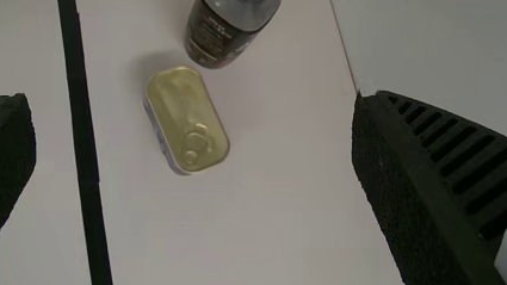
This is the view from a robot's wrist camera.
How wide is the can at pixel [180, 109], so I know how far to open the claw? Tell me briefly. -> 5.8 centimetres wide.
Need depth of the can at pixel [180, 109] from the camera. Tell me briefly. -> 44.2 centimetres from the camera.
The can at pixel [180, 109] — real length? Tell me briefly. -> It's 9.9 centimetres long.
